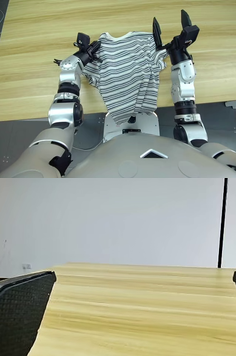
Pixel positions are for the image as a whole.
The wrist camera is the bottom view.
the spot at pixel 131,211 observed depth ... 2.0 meters.
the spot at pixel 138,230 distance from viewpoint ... 2.0 meters.
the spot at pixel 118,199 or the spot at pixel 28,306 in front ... The spot at pixel 28,306.
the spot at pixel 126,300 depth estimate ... 0.5 meters.
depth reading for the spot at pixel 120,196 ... 2.0 meters.
